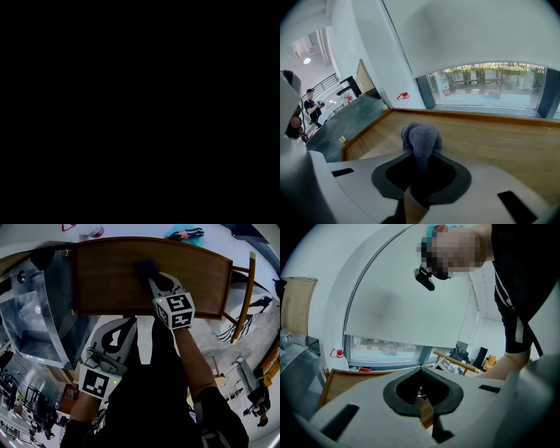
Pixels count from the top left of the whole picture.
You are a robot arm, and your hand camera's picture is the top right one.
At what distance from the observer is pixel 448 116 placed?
0.610ft

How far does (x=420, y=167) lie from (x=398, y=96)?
40.6 centimetres

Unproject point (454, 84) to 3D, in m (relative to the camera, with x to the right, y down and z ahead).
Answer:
(0.313, -0.252, 0.610)

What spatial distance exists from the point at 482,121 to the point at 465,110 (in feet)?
1.318

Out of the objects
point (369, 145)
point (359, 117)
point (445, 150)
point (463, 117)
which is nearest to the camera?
point (445, 150)

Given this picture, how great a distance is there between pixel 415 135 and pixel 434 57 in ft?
1.252

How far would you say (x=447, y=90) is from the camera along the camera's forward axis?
0.682 metres

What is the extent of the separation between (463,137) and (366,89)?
0.647 m

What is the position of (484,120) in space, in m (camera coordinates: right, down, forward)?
(0.144, 0.018, 0.131)

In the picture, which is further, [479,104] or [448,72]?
[448,72]

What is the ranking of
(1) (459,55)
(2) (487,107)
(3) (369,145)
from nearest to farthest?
(3) (369,145), (1) (459,55), (2) (487,107)

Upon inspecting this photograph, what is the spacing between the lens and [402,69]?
436mm

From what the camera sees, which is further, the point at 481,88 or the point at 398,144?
the point at 481,88

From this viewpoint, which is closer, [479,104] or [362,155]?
[362,155]

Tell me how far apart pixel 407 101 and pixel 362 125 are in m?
0.257

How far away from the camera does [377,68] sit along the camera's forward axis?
0.323m

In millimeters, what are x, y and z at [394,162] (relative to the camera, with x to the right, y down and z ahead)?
(-26, 50, 65)

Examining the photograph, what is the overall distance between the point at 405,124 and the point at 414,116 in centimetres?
4.1

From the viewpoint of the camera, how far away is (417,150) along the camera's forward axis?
85 mm

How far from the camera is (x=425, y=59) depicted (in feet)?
1.143

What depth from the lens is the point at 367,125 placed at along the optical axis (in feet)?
0.999

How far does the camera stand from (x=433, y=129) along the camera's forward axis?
10.0cm

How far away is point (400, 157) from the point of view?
7.4 cm
